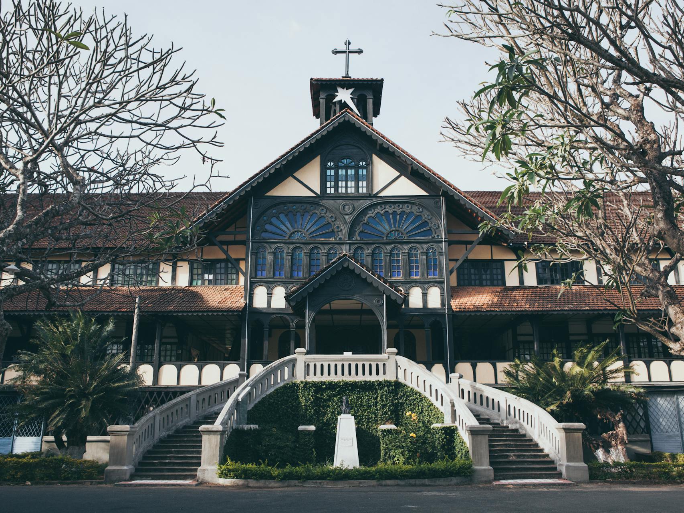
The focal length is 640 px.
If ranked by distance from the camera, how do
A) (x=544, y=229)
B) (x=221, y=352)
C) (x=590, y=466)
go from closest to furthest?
1. (x=544, y=229)
2. (x=590, y=466)
3. (x=221, y=352)

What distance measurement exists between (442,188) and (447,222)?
74.9 inches

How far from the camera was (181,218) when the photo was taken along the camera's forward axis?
32.9 feet

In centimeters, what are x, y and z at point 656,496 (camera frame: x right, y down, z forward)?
(625, 477, 1272)

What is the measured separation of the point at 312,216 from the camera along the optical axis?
25.2 metres

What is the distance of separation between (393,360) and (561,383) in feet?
16.5

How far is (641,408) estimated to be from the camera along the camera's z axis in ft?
76.5

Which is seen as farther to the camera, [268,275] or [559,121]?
[268,275]

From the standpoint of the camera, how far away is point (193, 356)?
90.2 feet

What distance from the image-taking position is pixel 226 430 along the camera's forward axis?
16162 millimetres

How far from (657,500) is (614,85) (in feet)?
25.5

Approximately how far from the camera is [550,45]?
8.92 m

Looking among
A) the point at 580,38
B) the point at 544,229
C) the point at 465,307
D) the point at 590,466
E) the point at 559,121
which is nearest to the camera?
the point at 580,38

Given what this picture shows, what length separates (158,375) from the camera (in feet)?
76.9

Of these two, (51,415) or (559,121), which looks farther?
(51,415)

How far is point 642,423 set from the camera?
23125mm

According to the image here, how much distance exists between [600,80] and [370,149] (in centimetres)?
1621

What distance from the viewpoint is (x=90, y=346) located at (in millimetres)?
19963

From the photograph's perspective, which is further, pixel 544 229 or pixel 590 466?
pixel 590 466

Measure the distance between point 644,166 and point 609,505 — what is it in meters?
6.55

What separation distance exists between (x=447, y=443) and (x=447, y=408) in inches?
42.8

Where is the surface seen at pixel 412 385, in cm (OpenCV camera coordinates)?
(216, 394, 1955)

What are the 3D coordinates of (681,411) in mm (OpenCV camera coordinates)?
(12232, 5590, 23006)
